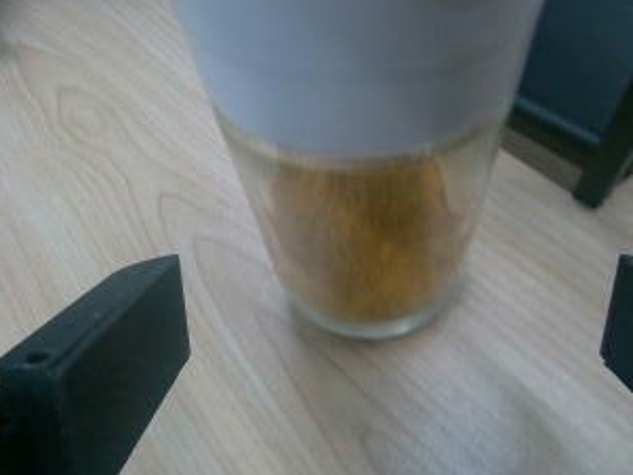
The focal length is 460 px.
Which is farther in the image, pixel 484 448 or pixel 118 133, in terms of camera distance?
pixel 118 133

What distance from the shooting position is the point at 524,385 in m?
0.136

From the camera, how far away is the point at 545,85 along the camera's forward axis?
184 millimetres

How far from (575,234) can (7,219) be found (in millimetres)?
224

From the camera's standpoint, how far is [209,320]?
0.160 meters

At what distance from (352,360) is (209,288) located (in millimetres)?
58

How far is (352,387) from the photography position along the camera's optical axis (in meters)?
0.141

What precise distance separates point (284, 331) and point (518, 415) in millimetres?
77

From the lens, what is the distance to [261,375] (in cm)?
14.6

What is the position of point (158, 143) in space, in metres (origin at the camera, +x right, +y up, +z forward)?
(-0.071, 0.043, 0.215)

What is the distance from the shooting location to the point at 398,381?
0.461ft

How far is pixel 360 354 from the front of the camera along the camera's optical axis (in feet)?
0.484

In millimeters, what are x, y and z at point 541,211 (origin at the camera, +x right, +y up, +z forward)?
(88, 10, 172)

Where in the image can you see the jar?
(373, 200)

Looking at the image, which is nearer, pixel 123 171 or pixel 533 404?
pixel 533 404

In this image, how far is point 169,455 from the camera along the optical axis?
0.137 m

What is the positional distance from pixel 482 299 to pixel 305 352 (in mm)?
63
